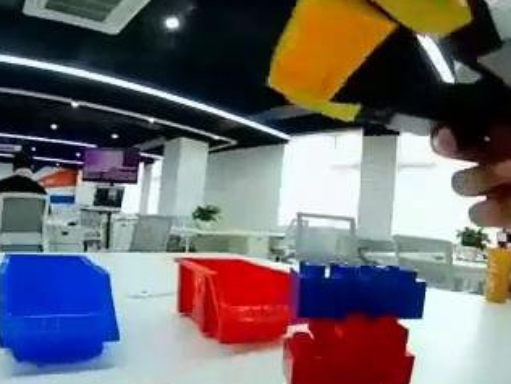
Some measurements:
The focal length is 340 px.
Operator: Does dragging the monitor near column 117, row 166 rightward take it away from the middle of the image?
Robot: no
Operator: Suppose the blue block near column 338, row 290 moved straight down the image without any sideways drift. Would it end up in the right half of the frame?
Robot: yes
